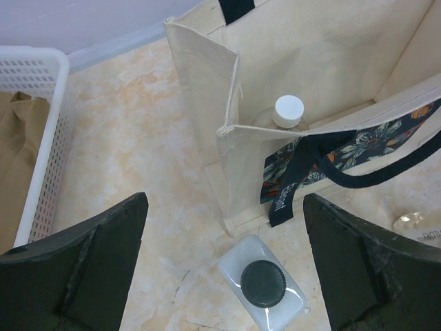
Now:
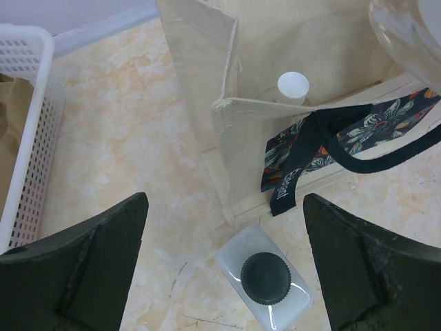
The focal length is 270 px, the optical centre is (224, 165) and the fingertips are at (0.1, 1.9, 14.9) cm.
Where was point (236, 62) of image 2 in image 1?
[237, 89]
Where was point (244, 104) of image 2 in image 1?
[245, 130]
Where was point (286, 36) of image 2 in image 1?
[283, 60]
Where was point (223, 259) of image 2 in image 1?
[224, 266]
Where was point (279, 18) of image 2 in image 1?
[277, 46]
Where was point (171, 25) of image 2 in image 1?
[180, 55]
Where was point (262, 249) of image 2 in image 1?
[260, 257]
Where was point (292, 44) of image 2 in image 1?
[289, 67]
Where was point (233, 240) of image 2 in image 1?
[233, 249]
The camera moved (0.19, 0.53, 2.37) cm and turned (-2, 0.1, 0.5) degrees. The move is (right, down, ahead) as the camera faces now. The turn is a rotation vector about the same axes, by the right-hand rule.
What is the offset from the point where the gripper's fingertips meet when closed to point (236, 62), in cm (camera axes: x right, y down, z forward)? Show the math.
Same point in image 1: (237, 89)
Lens distortion: small
Without the rotation = (237, 89) rotated by (2, -0.1, -0.5) degrees = (236, 79)
Disparity in y = 79 - 62 = 17 px
Pixels from centre = 79 - 165 = -86 px
Depth = (focal length * move down - pixels from centre * move ahead) / disparity = (270 * 0.53 - (-86) * 2.37) / 17 = (143.1 - (-203.82)) / 17 = 346.92 / 17 = 20.4 cm
Right of the camera = (x - centre x) * depth / focal length = (236 - 224) * 20.4 / 270 = 0.9 cm
Down from the camera = (y - centre y) * depth / focal length = (62 - 165) * 20.4 / 270 = -7.8 cm
Offset = (right, down, depth) - fingertips = (0.9, -7.8, 20.4) - (0.1, 1.9, 14.9) = (0.8, -9.7, 5.5) cm
Between the fingers? no
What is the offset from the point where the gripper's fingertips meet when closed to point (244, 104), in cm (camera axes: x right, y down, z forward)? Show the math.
Same point in image 1: (245, 130)
Lens distortion: small
Without the rotation = (245, 130) rotated by (2, -0.1, -0.5) degrees = (244, 120)
Disparity in y = 120 - 104 = 16 px
Pixels from centre = 120 - 165 = -45 px
Depth = (focal length * move down - pixels from centre * move ahead) / disparity = (270 * 0.53 - (-45) * 2.37) / 16 = (143.1 - (-106.65)) / 16 = 249.75 / 16 = 15.6 cm
Right of the camera = (x - centre x) * depth / focal length = (244 - 224) * 15.6 / 270 = 1.2 cm
Down from the camera = (y - centre y) * depth / focal length = (104 - 165) * 15.6 / 270 = -3.5 cm
Offset = (right, down, depth) - fingertips = (1.2, -3.5, 15.6) - (0.1, 1.9, 14.9) = (1.1, -5.4, 0.7) cm
Between the fingers? no
